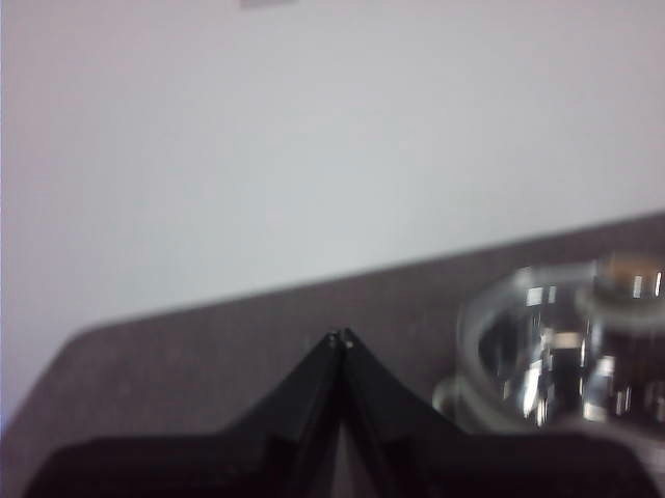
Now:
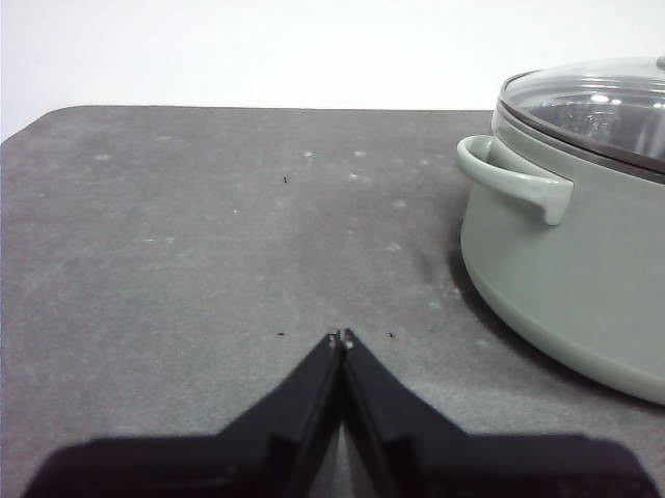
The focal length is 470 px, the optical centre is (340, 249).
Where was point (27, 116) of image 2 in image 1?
[49, 342]
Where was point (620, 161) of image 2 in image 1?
hidden
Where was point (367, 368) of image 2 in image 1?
on the gripper
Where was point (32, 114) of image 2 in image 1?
[54, 339]
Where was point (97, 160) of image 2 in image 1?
[122, 391]
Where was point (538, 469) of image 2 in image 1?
on the gripper
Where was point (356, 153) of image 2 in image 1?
hidden
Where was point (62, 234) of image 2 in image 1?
hidden
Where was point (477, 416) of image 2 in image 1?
out of view
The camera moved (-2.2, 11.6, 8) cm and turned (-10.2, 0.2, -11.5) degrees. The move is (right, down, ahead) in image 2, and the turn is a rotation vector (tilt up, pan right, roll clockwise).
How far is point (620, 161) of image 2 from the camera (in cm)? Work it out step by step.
Match in image 1: hidden, so can't triangulate
Depth by eye: about 21.6 cm
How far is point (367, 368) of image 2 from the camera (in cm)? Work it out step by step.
Match in image 1: it moves with the camera, so can't triangulate
Depth by eye: about 10.5 cm
